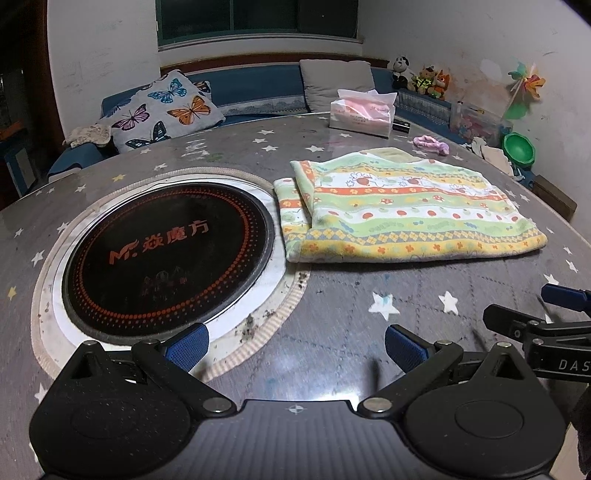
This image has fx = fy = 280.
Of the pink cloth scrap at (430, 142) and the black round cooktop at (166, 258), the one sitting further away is the pink cloth scrap.
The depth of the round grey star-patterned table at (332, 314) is 19.3 centimeters.
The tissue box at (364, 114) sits 45.7 centimeters from the camera.
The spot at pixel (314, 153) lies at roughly 39.8 centimeters from the camera.
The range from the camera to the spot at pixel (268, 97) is 163.9 centimeters.
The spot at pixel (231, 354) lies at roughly 16.8 centimeters from the camera.
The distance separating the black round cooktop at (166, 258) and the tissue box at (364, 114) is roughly 43.0 centimeters.
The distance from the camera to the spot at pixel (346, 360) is 16.7 centimeters.
